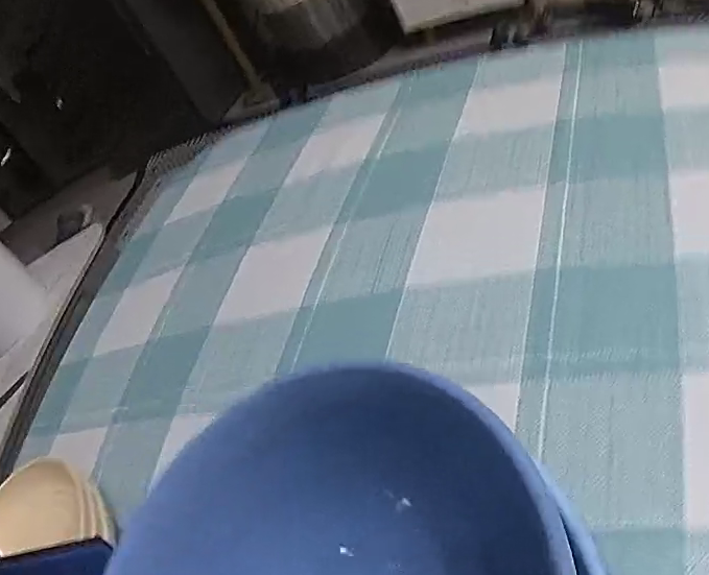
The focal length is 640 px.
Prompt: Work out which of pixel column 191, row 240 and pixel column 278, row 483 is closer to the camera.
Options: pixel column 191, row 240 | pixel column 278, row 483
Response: pixel column 278, row 483

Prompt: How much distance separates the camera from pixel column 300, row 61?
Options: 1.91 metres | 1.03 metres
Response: 1.91 metres

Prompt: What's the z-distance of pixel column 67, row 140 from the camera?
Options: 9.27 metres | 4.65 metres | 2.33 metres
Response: 2.33 metres

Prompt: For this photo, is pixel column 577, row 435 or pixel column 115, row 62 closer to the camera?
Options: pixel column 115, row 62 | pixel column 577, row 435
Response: pixel column 577, row 435

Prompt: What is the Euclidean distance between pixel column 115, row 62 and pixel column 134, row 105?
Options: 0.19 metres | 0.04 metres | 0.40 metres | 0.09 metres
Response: 0.19 metres

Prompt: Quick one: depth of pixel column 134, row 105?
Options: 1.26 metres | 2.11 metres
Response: 2.11 metres

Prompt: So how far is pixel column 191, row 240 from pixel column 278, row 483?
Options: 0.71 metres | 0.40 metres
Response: 0.40 metres

